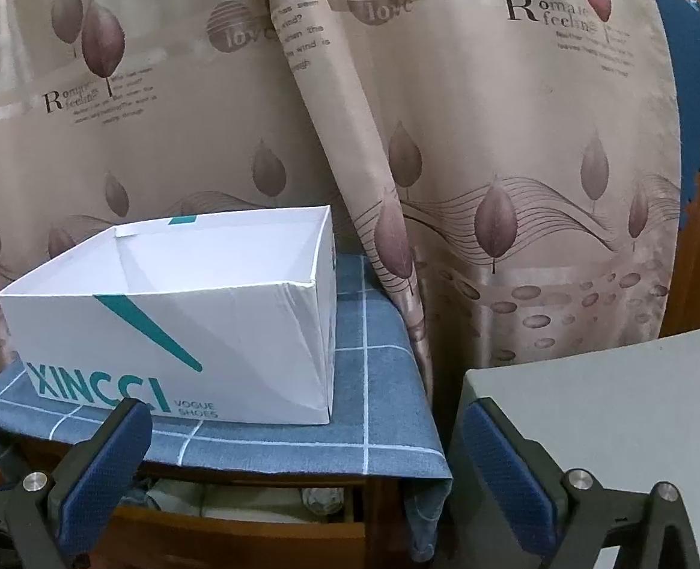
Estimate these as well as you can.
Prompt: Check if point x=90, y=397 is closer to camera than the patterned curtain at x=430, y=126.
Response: yes

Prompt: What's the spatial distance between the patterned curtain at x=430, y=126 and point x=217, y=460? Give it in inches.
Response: 17.6in

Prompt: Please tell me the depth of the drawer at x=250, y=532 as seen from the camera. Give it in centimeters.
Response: About 26.8cm.

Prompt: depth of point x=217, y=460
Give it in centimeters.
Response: Somewhere near 22.0cm.

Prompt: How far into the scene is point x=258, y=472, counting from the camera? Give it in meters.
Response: Maybe 0.216m.

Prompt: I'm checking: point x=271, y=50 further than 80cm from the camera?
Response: no

